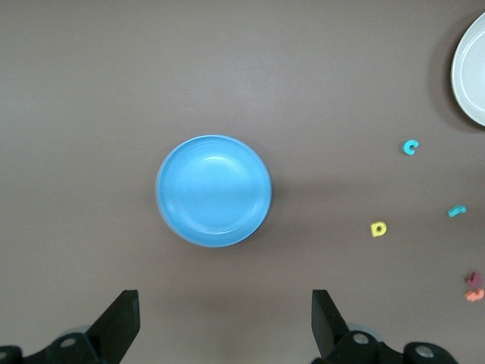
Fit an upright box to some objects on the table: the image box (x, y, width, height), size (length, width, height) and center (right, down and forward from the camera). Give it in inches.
- blue plate: [155, 135, 116, 112], [7.6, 7.6, 0.9], [-2.0, 0.7, 20.5] in

